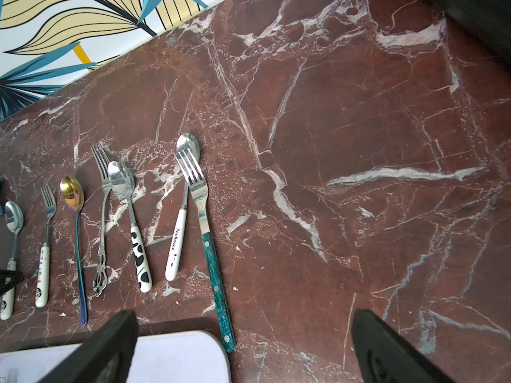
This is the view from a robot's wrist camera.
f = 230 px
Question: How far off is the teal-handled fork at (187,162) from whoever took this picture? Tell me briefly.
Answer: Looking through the camera, the teal-handled fork at (187,162) is about 0.297 m away.

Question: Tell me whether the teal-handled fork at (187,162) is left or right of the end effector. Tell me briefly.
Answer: Compared with the jaws, the teal-handled fork at (187,162) is off to the left.

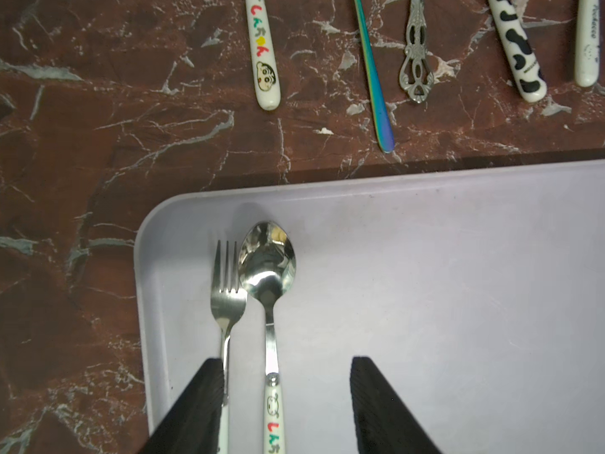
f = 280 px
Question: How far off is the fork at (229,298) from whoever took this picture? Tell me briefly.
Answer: Looking through the camera, the fork at (229,298) is about 0.187 m away.

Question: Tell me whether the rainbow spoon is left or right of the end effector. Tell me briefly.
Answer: Compared with the jaws, the rainbow spoon is off to the right.

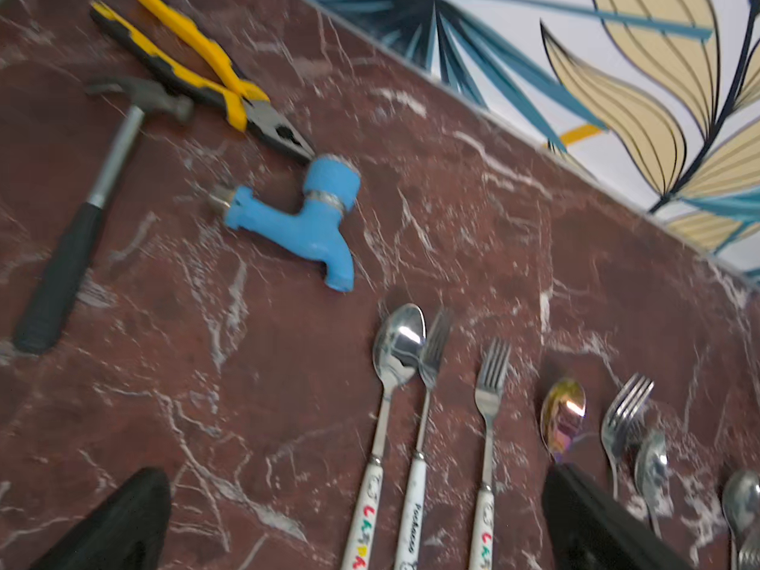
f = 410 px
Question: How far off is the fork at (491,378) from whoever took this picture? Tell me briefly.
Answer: Looking through the camera, the fork at (491,378) is about 0.314 m away.

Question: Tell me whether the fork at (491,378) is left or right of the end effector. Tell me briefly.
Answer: Compared with the jaws, the fork at (491,378) is off to the right.

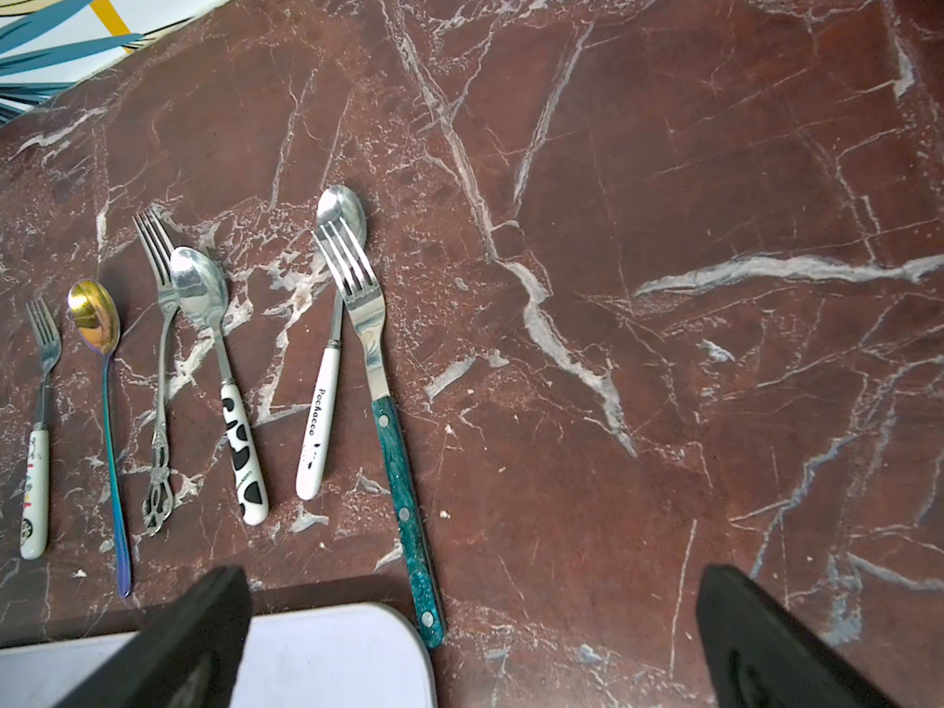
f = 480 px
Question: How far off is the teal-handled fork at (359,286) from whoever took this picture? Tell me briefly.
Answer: Looking through the camera, the teal-handled fork at (359,286) is about 0.293 m away.

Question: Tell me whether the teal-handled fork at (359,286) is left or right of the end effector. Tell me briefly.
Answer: Compared with the jaws, the teal-handled fork at (359,286) is off to the left.

